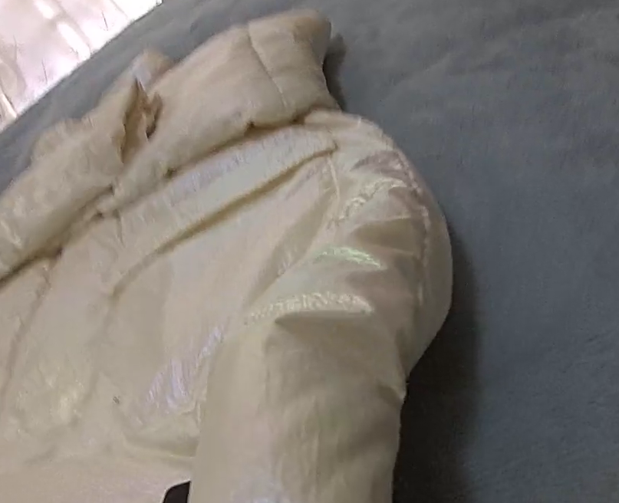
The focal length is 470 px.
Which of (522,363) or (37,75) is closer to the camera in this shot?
(522,363)

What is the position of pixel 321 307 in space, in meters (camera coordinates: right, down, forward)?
(0.003, 0.013, 0.110)

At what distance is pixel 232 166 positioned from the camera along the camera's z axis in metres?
0.302

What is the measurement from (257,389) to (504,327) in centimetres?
11.6

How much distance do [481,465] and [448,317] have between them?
6.4 centimetres

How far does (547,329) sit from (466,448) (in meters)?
0.054

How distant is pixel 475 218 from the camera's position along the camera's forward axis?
0.215 meters

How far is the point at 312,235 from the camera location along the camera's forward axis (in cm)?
20.9

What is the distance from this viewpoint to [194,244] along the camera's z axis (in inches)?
10.12

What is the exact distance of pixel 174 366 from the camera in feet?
0.628

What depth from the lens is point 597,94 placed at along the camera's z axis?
9.04 inches

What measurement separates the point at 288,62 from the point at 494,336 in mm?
263

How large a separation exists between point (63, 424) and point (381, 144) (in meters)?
0.226

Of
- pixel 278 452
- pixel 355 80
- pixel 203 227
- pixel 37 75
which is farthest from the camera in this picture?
pixel 37 75

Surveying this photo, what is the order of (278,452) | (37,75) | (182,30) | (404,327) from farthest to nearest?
(37,75) → (182,30) → (404,327) → (278,452)

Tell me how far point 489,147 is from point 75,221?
0.320 meters

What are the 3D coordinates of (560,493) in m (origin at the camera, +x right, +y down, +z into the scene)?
(0.080, 0.071, 0.117)

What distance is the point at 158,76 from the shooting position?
521mm

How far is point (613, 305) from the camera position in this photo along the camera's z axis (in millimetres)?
149

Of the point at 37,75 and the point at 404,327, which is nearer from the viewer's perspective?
the point at 404,327

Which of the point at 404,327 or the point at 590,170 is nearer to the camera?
the point at 404,327

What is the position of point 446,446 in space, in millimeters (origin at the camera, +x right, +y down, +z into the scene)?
(48, 65, 147)

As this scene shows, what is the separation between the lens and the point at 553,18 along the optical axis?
30.9 cm
